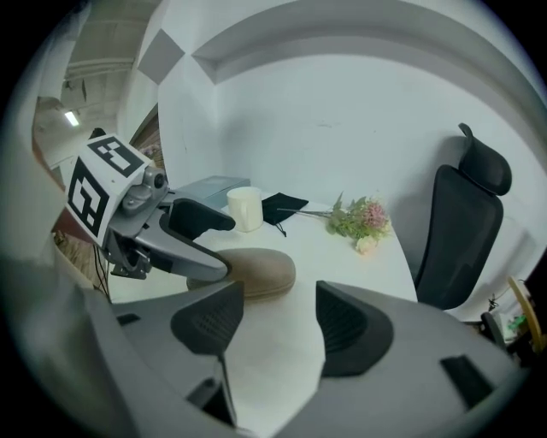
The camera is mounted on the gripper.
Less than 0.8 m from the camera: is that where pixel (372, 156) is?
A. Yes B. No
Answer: A
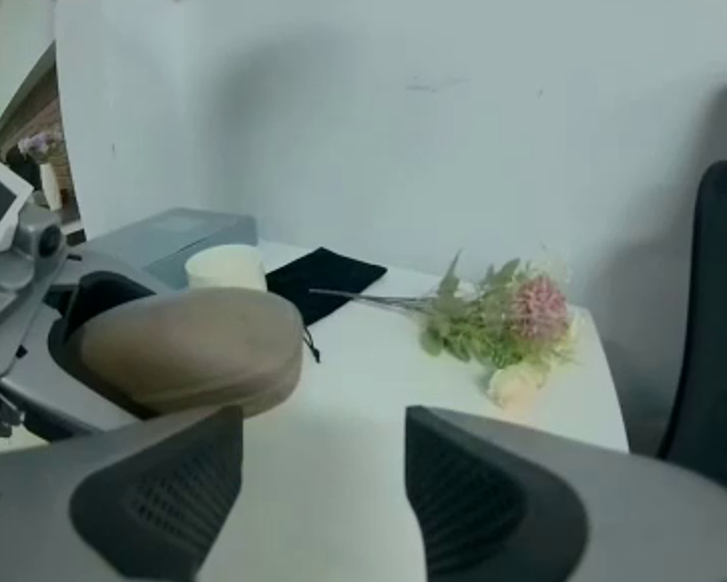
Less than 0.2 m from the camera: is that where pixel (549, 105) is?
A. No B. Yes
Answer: A
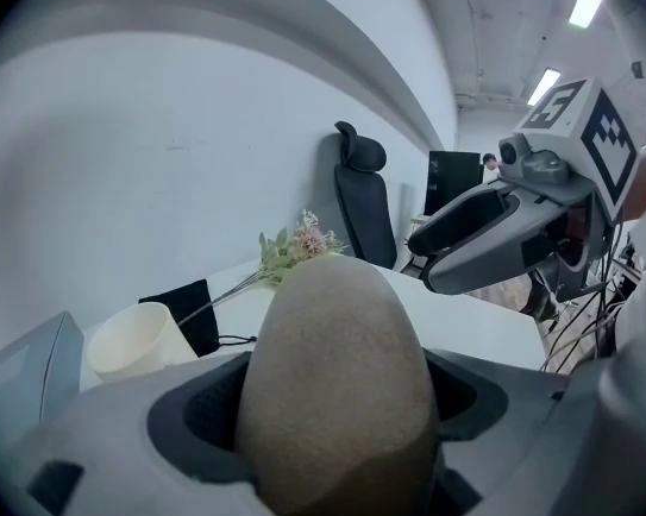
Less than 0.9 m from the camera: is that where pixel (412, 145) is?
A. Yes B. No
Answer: B
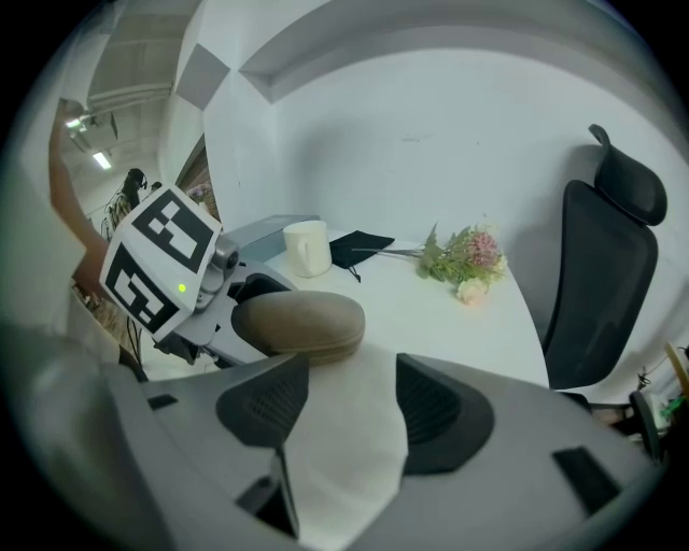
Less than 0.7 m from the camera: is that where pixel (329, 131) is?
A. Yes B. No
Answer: A
